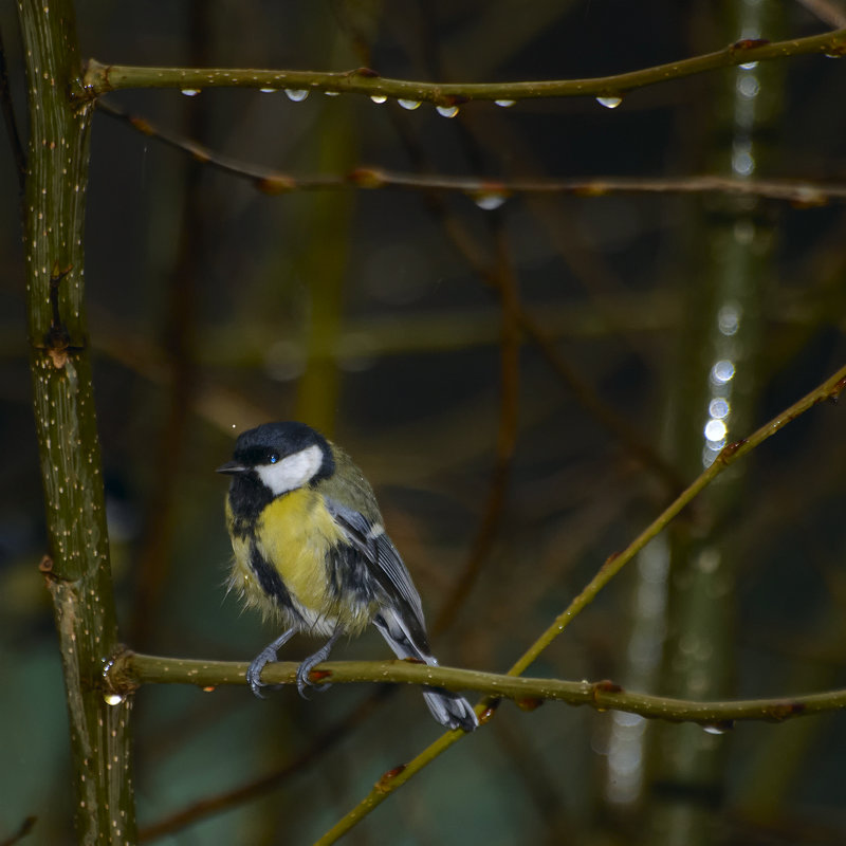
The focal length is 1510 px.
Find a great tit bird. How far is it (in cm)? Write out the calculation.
Location: (322, 555)
Edges: (241, 435), (465, 731)
Size in the image = sqrt((465 - 241)^2 + (731 - 435)^2) = 371 px
Real size ≈ 12.8 cm
Distance = focal length * real size / size in the image = 1510 * 12.8 / 371 = 52.1 cm
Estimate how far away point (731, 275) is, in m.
0.684
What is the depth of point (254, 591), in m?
0.530
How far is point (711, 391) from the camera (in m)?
0.684
